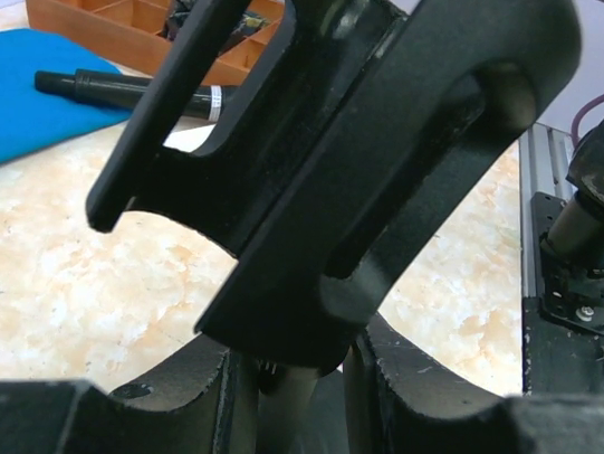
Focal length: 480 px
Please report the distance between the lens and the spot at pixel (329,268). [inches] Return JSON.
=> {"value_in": 3.0}
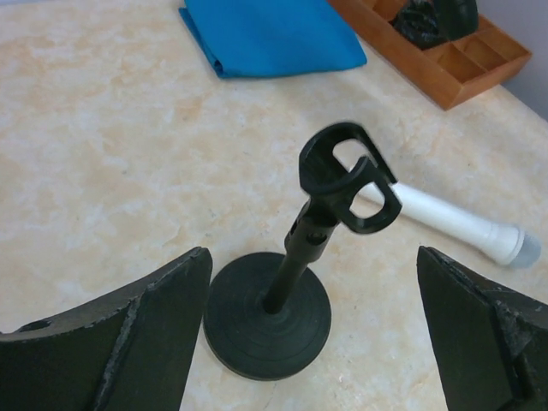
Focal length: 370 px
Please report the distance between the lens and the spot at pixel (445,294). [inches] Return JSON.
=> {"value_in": 4.5}
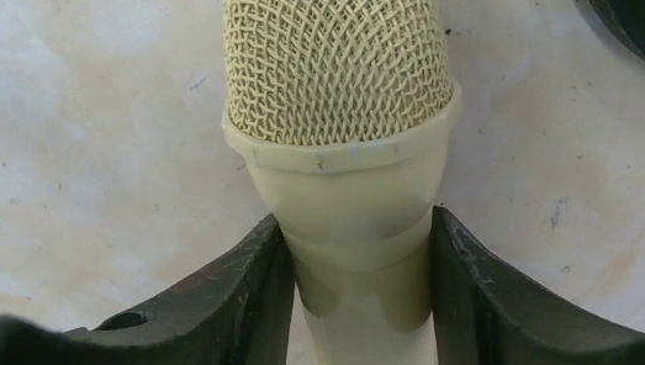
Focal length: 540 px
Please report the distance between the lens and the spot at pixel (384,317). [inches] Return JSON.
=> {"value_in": 5.3}
